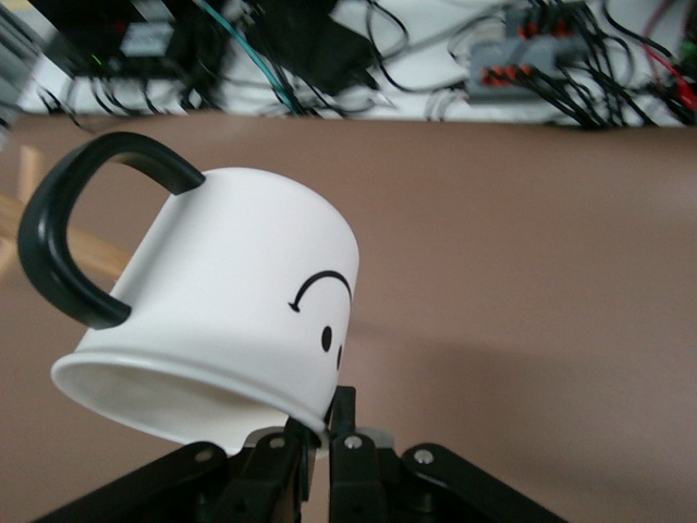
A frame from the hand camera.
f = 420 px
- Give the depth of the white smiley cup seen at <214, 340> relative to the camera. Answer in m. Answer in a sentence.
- Relative to the camera, the white smiley cup seen at <214, 340> sits at a depth of 0.116 m.
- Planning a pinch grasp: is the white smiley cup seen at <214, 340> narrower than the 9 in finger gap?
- yes
